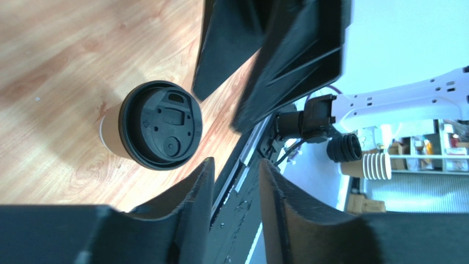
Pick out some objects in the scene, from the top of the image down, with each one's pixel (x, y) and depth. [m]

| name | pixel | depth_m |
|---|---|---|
| paper cup with black lid | [158, 125] | 0.213 |
| storage shelf | [441, 143] | 3.679 |
| stack of paper cups | [372, 166] | 0.797 |

